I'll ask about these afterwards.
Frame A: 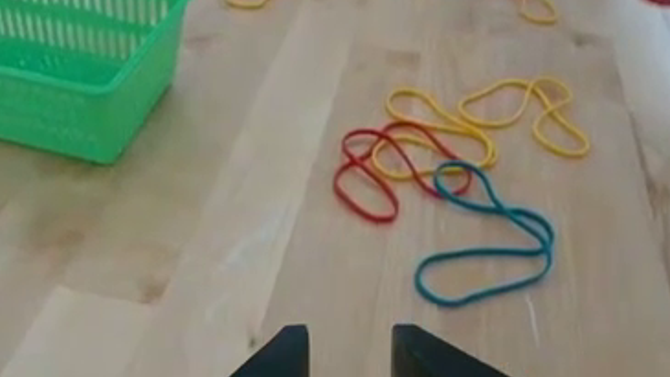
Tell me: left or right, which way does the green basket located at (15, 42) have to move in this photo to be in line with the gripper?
right
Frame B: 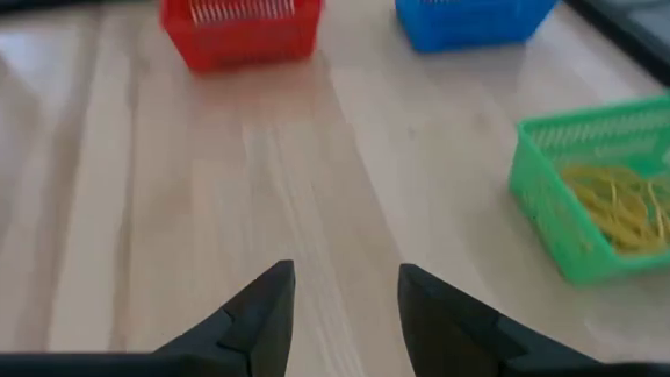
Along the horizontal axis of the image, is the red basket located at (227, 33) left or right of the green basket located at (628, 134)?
left
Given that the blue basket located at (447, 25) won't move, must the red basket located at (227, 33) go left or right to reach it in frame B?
right
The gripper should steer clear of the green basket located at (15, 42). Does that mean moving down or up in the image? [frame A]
down
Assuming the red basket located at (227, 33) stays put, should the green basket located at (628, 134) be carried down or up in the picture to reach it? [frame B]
up
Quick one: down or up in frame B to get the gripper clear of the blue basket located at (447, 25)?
down
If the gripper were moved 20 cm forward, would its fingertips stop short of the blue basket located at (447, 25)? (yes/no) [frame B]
yes
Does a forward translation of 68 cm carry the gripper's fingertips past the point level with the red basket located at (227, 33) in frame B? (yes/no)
yes
